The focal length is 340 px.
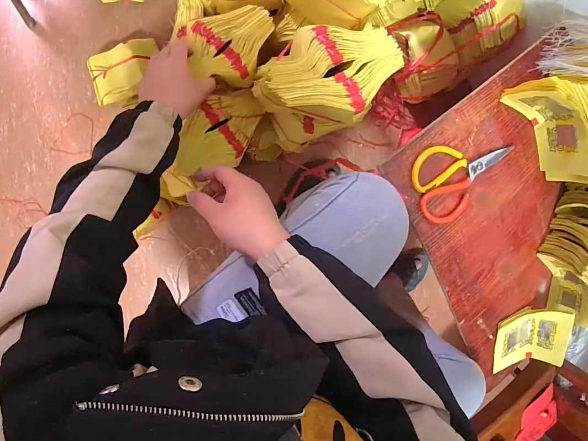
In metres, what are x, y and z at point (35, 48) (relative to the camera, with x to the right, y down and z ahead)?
(-0.720, -0.519, 0.672)

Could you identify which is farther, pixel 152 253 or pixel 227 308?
pixel 152 253

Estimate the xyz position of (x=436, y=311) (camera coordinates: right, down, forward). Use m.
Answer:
(0.508, 0.309, 1.080)

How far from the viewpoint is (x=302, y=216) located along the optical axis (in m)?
0.437

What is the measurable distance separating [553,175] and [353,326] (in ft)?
1.712

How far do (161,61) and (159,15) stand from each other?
508 mm

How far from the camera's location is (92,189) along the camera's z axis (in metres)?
0.318

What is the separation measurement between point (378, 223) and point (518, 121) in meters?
0.369

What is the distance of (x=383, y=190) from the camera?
0.442m

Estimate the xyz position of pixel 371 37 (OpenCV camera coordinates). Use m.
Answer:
(0.109, -0.241, 0.394)

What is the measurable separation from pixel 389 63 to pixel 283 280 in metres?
0.305

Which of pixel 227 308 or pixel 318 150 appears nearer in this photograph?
pixel 227 308

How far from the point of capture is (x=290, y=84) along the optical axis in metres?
0.382

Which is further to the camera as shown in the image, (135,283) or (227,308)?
(135,283)

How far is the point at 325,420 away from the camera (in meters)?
0.293

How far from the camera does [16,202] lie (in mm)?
753

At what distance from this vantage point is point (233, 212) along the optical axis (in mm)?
379

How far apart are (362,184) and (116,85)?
603mm

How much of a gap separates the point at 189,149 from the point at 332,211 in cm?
25.7

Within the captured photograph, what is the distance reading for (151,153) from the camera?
366 millimetres

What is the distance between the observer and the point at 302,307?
0.338 m
